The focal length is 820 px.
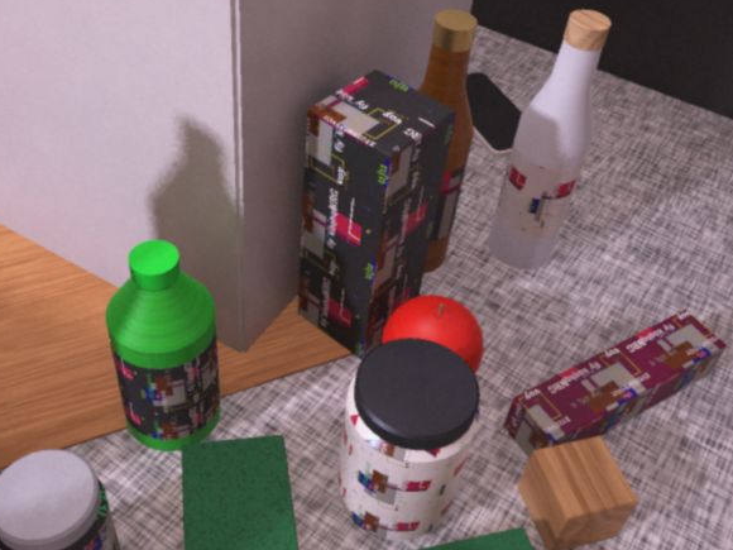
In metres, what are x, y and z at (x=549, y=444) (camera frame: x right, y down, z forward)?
(0.128, 0.119, 0.580)

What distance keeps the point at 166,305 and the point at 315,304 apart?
179mm

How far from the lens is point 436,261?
2.392 ft

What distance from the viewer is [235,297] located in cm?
60.4

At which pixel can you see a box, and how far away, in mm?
(369, 205), 547 mm

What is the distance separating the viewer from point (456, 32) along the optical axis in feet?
1.90

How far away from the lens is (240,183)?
526mm

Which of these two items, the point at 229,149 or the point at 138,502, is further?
the point at 138,502

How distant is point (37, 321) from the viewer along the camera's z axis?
65.1 centimetres

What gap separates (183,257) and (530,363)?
29.0 centimetres

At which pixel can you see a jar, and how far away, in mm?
(406, 436), 468 mm

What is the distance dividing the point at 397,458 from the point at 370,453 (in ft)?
0.06

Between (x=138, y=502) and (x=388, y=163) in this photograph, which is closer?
(x=388, y=163)

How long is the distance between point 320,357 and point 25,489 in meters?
0.27

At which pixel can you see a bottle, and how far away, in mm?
(550, 151), 655 mm

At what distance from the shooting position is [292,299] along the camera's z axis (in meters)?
0.69

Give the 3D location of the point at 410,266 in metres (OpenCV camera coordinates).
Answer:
(0.033, -0.007, 0.630)

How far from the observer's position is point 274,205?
0.58 metres

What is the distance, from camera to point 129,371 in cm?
52.1
